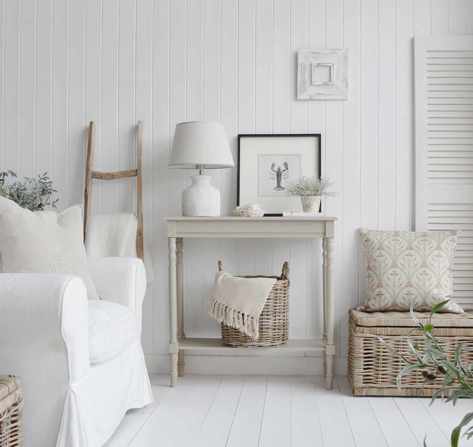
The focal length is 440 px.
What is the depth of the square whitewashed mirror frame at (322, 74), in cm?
252.5
